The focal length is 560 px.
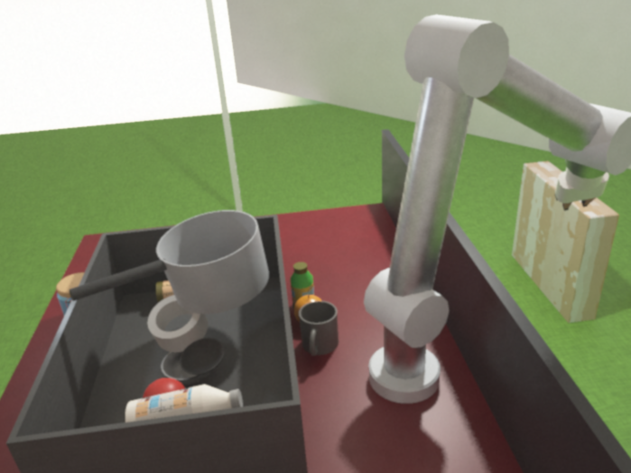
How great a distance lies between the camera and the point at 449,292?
1130 mm

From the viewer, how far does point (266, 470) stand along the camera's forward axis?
0.84 meters

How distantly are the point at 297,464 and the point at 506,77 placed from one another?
0.65 metres

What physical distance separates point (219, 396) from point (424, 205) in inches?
16.72

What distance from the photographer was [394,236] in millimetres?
1522

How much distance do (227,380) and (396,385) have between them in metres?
0.32

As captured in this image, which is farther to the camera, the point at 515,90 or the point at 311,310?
the point at 311,310

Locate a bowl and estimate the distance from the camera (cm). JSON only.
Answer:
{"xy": [201, 356], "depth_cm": 107.1}

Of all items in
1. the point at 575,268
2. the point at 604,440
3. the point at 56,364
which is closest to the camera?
the point at 604,440

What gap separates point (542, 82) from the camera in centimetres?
82.8

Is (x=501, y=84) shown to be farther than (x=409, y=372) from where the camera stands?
No

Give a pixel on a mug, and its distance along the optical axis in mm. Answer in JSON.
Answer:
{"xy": [319, 333], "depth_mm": 1092}

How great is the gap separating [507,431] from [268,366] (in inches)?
17.90

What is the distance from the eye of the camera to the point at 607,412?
1951 mm

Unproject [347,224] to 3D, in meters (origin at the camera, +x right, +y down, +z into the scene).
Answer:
(0.091, -0.035, 1.599)

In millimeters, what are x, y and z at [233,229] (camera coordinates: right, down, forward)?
(-174, -14, 1184)

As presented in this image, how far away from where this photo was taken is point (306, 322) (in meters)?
1.09

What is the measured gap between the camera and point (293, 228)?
5.234ft

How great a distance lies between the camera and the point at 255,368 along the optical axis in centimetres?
109.1

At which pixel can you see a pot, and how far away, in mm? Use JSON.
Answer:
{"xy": [208, 279], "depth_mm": 1018}
